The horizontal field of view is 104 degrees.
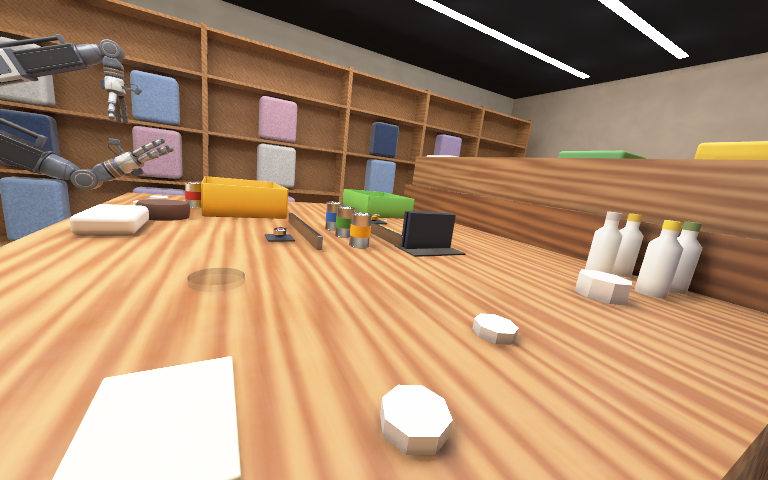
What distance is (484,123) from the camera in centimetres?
565.5

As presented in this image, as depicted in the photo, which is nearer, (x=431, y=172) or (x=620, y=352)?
(x=620, y=352)

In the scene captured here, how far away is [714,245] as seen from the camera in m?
0.806

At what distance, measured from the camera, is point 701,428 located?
1.042 feet

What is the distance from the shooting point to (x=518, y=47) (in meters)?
4.434

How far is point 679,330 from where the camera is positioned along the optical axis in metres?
0.566

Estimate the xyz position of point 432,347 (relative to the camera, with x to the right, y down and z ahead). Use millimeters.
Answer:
(67, 148, 411)

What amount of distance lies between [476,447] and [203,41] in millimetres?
4266

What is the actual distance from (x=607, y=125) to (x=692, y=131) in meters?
1.201

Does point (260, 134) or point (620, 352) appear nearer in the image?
point (620, 352)

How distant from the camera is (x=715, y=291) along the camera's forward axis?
2.639ft

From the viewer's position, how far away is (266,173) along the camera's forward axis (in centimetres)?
381.1

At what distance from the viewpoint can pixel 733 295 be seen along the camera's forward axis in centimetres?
77.6

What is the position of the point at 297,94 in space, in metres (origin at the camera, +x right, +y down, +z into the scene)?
(-1.162, -1.955, 4.022)

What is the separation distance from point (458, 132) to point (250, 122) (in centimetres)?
324.9

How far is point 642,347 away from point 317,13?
16.983 ft

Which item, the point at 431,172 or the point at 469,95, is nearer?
the point at 431,172

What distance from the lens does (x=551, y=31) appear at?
394.8 centimetres

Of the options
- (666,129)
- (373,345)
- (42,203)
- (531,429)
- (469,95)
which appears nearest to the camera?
(531,429)

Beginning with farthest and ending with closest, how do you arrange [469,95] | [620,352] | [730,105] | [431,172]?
[469,95] → [730,105] → [431,172] → [620,352]

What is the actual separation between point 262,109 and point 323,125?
0.893 m

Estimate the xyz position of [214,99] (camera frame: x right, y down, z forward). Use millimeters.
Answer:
(-2043, -1693, 3607)

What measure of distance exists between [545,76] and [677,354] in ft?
21.170
